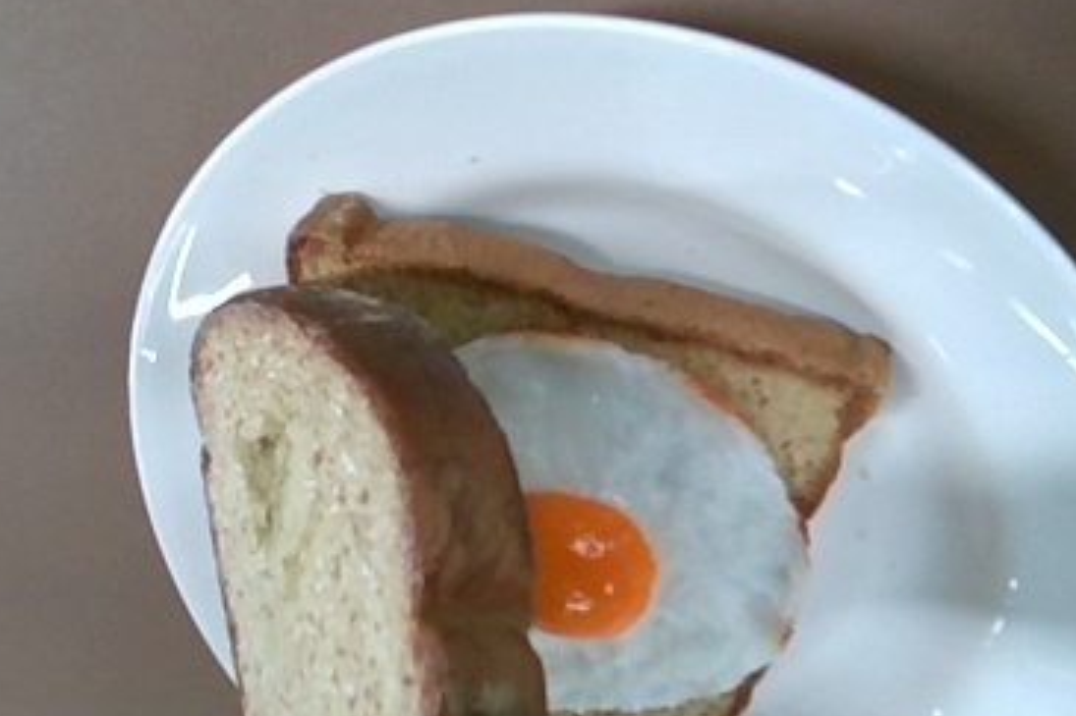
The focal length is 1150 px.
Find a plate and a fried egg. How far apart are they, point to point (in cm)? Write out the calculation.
Plate: pixel (1024, 655), depth ≈ 21.3 cm
Fried egg: pixel (608, 537), depth ≈ 19.6 cm
Offset in the image plane ≈ 8.3 cm
Depth offset = 21.3 − 19.6 = 1.7 cm
Straight-line distance = √(offset in the image plane² + depth offset²) = √(8.3² + 1.7²) = 8.5 cm
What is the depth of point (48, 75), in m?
0.274
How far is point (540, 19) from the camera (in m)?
0.185
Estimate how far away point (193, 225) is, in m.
0.235
